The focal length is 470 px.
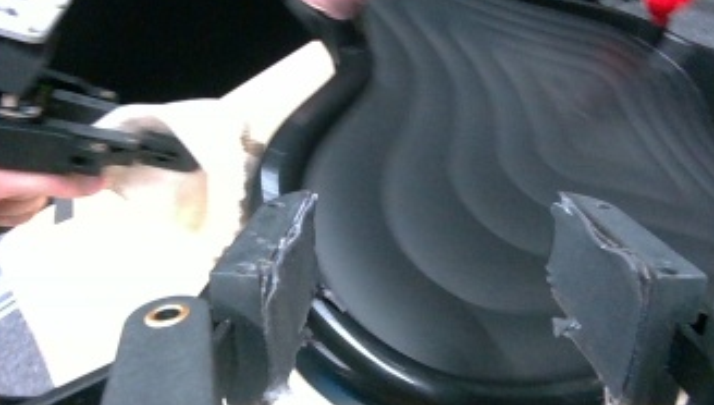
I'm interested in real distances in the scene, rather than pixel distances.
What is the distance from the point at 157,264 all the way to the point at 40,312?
0.326 feet

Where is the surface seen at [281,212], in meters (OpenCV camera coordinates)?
(-0.014, 0.002, 0.094)

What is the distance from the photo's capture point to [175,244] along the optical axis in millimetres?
434

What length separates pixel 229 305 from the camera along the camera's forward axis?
7.2cm

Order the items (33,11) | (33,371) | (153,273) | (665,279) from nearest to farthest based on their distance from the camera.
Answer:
1. (665,279)
2. (33,11)
3. (153,273)
4. (33,371)

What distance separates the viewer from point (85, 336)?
1.283 feet

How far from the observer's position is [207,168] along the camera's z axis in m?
0.339

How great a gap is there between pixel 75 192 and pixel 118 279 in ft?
0.437

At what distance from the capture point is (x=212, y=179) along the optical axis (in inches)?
13.64

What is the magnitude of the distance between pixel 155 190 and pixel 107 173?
3.2cm

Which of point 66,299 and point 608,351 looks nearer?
point 608,351

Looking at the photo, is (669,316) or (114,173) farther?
(114,173)

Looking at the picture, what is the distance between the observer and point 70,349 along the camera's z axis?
15.20 inches

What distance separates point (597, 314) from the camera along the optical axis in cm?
8.1

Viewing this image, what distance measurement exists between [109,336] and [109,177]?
0.139 meters

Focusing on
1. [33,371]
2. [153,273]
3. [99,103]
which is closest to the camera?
[99,103]

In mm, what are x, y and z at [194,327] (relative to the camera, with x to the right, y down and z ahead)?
(-22, 17, 66)

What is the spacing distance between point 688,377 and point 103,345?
410 mm

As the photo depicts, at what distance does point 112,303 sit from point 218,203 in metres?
0.138

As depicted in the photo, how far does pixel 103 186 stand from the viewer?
12.62 inches

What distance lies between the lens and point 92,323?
39.8 centimetres

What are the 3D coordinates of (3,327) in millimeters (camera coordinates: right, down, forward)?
(-916, 326, 1302)
